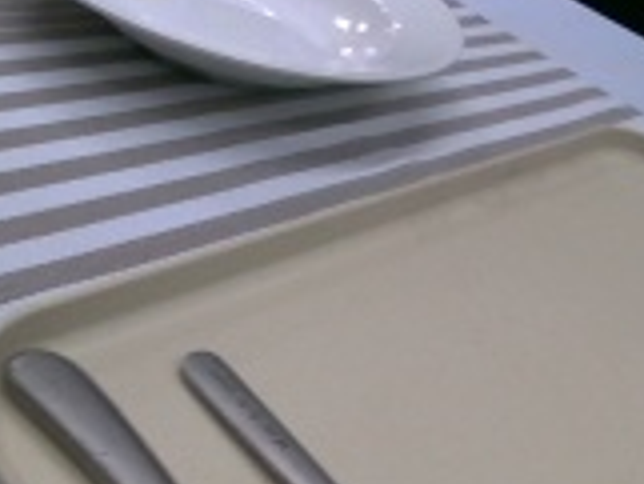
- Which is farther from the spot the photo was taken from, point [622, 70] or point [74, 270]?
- Point [622, 70].
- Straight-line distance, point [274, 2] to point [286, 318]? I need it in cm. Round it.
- 25 centimeters.
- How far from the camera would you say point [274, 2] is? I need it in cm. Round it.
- 46 centimeters.
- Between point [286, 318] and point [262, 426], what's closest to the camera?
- Point [262, 426].
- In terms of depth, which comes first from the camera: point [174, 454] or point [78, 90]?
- Point [174, 454].
